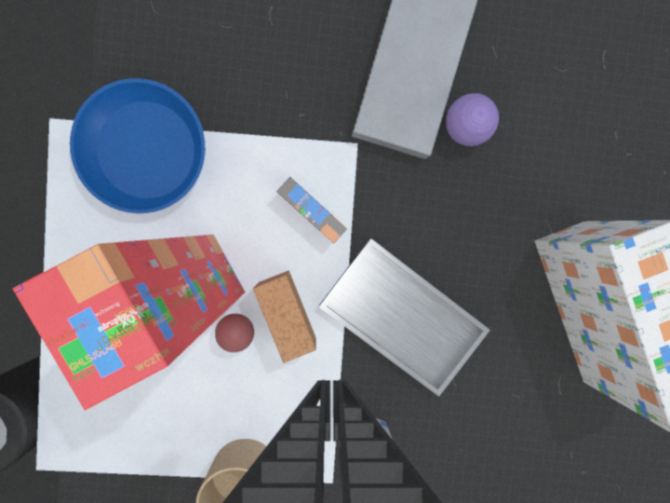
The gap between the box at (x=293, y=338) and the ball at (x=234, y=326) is 1.9 centimetres.
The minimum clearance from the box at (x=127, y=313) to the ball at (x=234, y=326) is 1.1 centimetres.
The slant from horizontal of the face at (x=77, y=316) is 0 deg.
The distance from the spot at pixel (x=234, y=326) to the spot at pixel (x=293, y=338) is 6.1 centimetres.
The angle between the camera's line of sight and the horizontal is 86 deg.
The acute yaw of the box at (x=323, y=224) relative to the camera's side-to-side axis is 42 deg.
